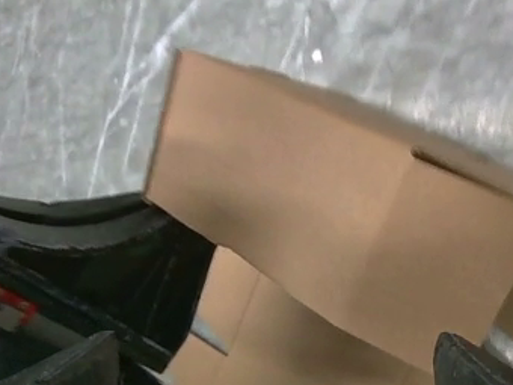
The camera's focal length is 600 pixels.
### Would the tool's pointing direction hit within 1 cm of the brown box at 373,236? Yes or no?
No

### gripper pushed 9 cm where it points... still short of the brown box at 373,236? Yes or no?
No

